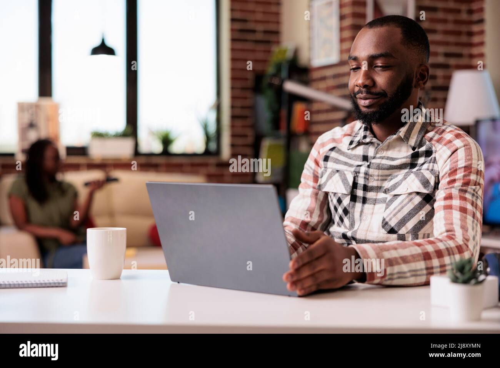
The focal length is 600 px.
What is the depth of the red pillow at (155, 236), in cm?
432.8
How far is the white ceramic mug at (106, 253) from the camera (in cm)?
130.4
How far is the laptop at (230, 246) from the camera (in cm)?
113.0
